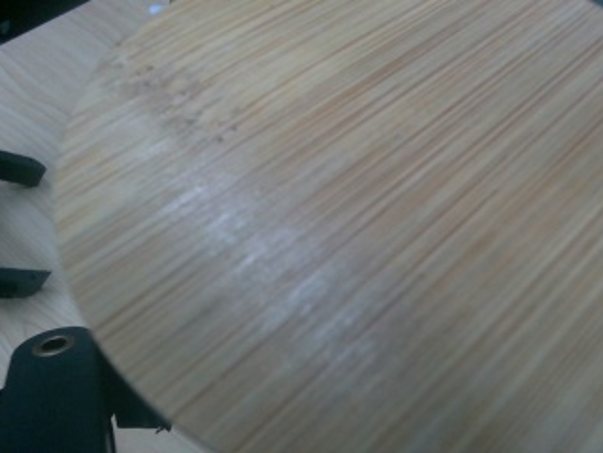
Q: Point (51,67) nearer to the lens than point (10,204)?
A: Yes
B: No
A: B
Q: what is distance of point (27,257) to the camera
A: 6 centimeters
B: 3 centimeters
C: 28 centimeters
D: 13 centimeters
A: C
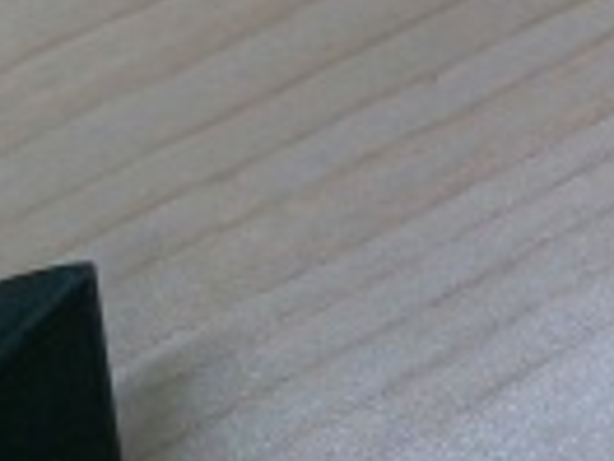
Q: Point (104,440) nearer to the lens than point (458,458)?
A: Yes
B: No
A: A
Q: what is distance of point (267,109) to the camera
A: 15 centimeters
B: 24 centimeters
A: A
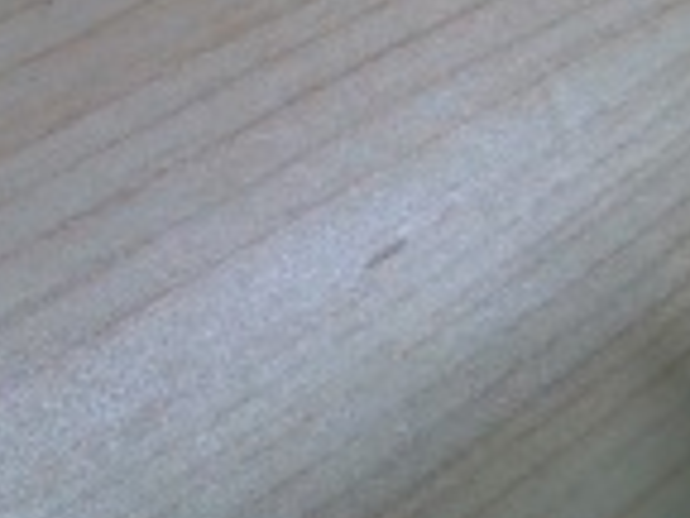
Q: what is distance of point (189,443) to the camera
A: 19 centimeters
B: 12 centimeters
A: B
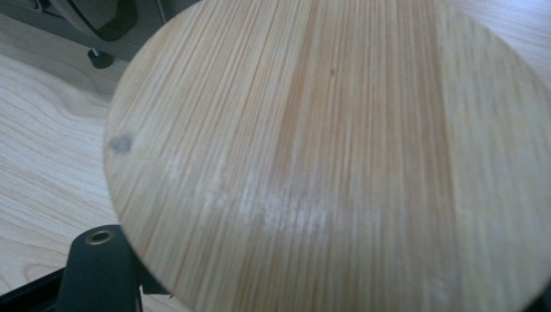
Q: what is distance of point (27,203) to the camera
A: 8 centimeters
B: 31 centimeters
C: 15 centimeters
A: C
